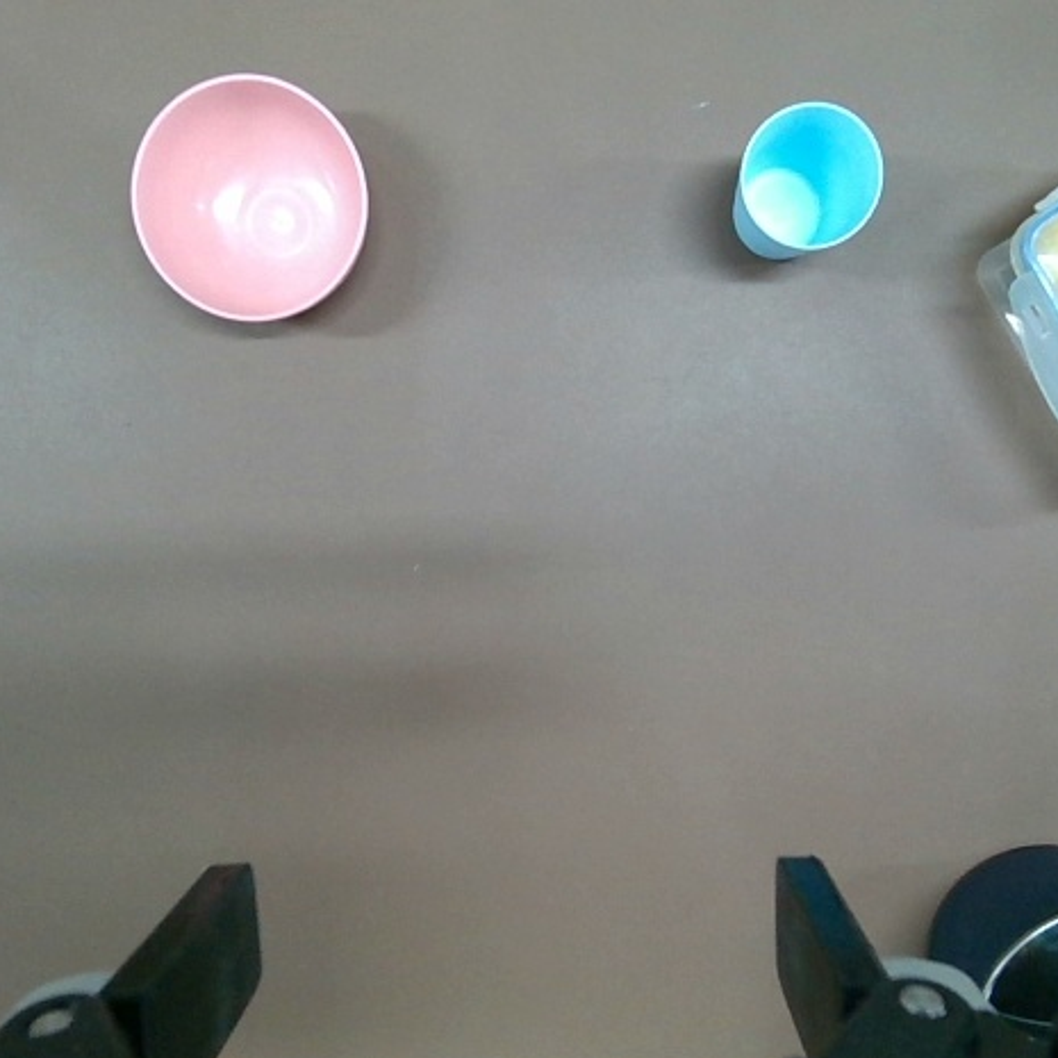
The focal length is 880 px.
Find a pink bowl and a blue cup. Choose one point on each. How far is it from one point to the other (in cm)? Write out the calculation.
Pink bowl: pixel (246, 171), depth ≈ 52.1 cm
Blue cup: pixel (808, 192), depth ≈ 53.2 cm
Difference in the image plane ≈ 33.7 cm
Depth difference = 53.2 - 52.1 = 1.1 cm
Straight-line distance = √(difference in the image plane² + depth difference²) = √(33.7² + 1.1²) = 33.7 cm
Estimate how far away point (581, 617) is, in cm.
57.6
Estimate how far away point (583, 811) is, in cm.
59.4
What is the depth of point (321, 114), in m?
0.491
